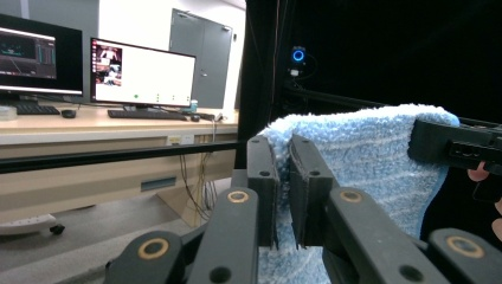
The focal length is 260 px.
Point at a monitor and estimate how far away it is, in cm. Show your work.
Pixel: (141, 76)
Edges: (92, 70), (192, 88)
Size in the image = √((192 − 92)² + (88 − 70)²) = 102 px
Physical size ≈ 59.9 cm
Distance from the camera = focal length × physical size / size in the image = 260 × 59.9 / 102 = 152.7 cm
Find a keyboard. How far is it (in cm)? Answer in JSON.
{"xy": [114, 114], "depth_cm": 142.2}
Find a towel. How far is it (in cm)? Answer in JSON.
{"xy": [360, 139], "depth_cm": 14.7}
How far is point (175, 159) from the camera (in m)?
1.55
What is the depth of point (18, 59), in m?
1.25
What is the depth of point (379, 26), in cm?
112.9
